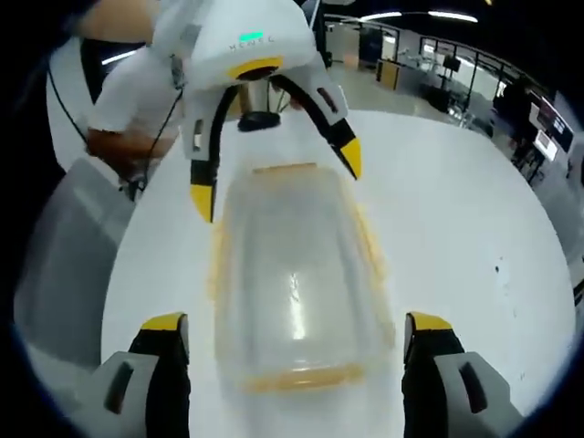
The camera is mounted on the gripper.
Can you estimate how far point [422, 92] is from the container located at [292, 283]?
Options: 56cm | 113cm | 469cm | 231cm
469cm
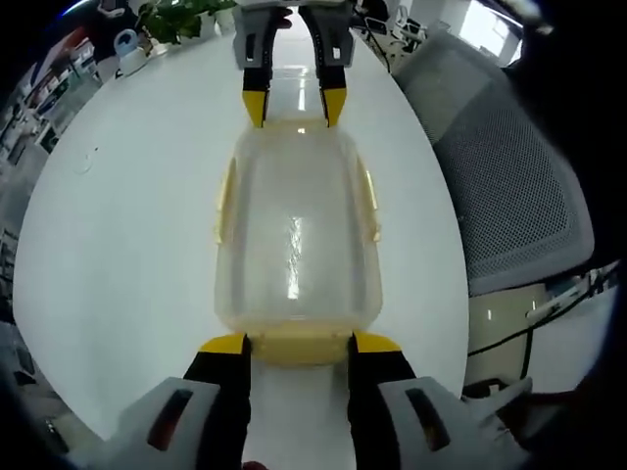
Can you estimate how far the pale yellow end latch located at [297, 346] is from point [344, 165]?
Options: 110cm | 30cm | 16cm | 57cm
16cm
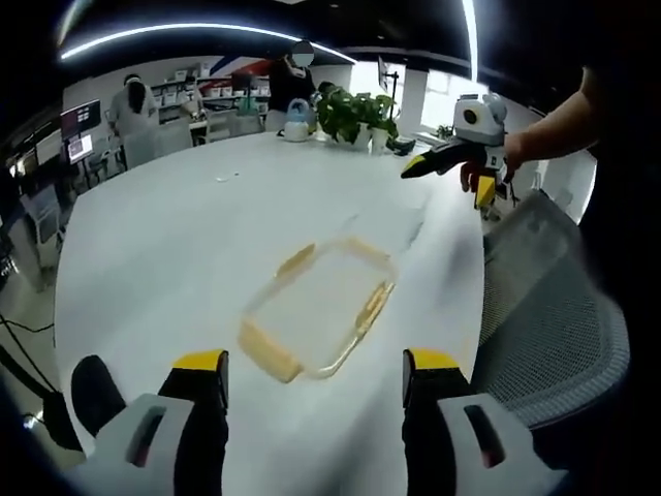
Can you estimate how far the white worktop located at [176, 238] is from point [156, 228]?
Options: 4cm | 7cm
7cm
